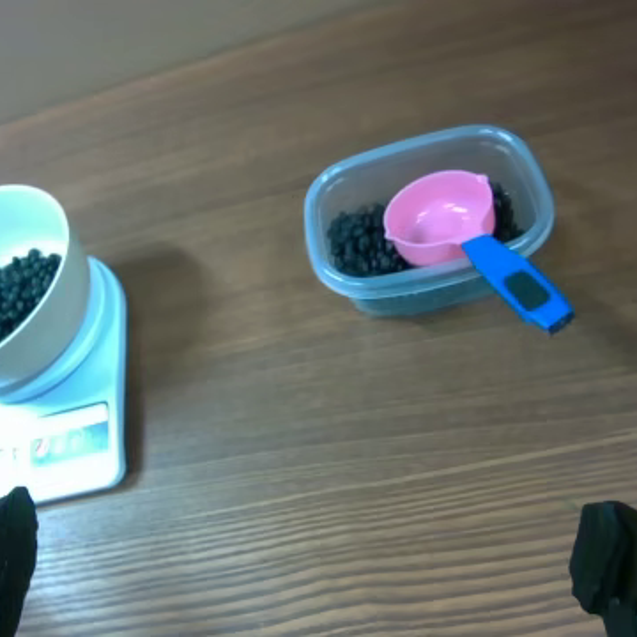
Would the white bowl near [7, 220] overhang the gripper less than the pink scoop near [439, 211] does?
A) no B) yes
Answer: A
If the white bowl near [7, 220] were shoved to the left across the picture, would it head toward the middle or the edge?
A) the middle B) the edge
Answer: B
If only the right half of the picture were blacked out, would the blue handle near [519, 282] be mostly blacked out too?
A) no B) yes
Answer: B
Would nudging the camera leftward bring the white bowl near [7, 220] closer to the middle of the view?
A) yes B) no
Answer: A
A tally swapped the sizes of the two items. Which item, the white bowl near [7, 220] or the pink scoop near [439, 211], did it record as the large one?
A) the white bowl B) the pink scoop
Answer: B
Suppose a fan blew on the scale near [34, 430] from the side that faces away from the centre of the picture. Which way would it get pushed, left or right?
A) left B) right
Answer: B
